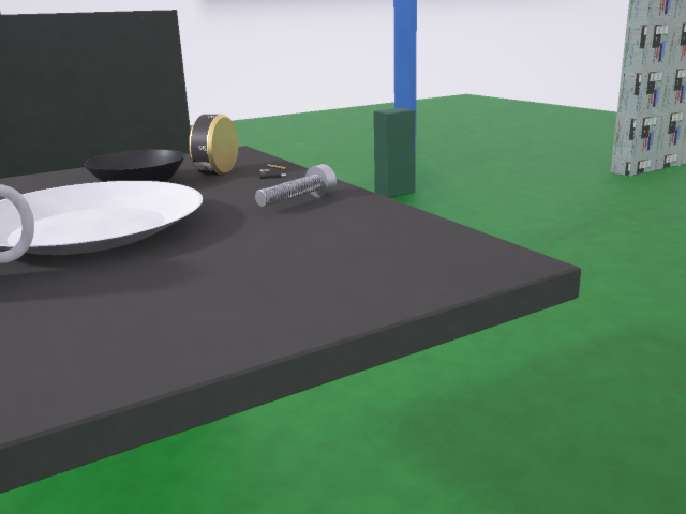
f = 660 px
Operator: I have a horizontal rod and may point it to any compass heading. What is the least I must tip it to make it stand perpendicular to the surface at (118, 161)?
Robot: 36°
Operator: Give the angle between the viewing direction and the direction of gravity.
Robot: 70°
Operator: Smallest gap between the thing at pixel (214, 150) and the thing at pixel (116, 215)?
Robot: 0.106m
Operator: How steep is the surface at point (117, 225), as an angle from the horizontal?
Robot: 0°
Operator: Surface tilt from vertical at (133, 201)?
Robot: 64°
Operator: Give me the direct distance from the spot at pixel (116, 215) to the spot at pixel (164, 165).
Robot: 0.125m
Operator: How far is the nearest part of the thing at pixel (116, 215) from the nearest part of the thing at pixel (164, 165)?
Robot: 0.019m
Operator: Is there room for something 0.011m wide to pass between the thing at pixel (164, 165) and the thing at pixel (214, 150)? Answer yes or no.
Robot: No
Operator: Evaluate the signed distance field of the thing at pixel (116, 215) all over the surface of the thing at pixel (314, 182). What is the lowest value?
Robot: 0.058m
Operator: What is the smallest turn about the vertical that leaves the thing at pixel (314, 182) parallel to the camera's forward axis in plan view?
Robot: 42°
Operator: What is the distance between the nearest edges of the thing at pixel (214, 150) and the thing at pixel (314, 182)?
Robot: 0.159m
